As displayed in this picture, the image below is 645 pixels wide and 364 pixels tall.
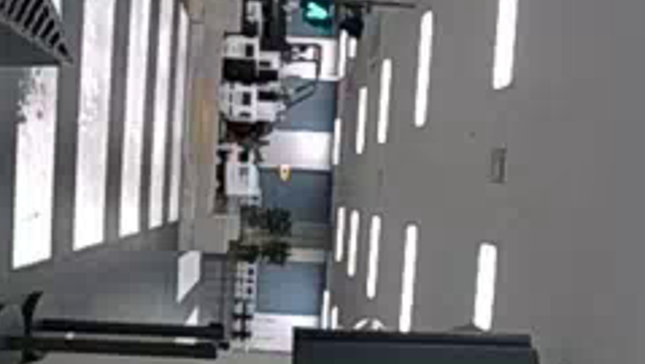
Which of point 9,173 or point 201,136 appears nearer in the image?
point 9,173

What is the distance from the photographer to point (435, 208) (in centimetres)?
576.8

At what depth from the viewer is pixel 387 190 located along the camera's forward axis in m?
8.029

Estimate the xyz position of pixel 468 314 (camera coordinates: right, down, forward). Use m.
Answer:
(1.147, 1.054, 4.648)

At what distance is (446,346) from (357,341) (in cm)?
25.6

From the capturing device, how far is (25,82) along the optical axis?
240.6 centimetres

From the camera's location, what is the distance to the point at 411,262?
6542 millimetres

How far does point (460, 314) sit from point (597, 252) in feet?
6.701

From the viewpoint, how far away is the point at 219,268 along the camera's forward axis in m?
10.578

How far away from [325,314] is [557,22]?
983.5 cm

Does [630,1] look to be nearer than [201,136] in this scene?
Yes

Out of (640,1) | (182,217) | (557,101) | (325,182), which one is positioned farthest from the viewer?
(325,182)

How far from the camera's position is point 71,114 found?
2.973 meters

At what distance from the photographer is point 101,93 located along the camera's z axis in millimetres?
3484

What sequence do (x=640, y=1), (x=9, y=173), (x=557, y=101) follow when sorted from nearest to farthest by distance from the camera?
(x=9, y=173) → (x=640, y=1) → (x=557, y=101)

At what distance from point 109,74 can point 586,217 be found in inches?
112.52

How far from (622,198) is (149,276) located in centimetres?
371.2

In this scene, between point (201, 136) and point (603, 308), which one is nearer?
point (603, 308)

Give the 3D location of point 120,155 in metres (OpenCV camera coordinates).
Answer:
(-1.388, -0.184, 3.937)

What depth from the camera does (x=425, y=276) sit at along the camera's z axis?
5.942 metres

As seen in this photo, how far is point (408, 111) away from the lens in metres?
7.159

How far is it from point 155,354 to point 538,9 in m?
3.139

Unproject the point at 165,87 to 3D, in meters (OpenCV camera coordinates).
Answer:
(-1.444, -0.865, 5.360)
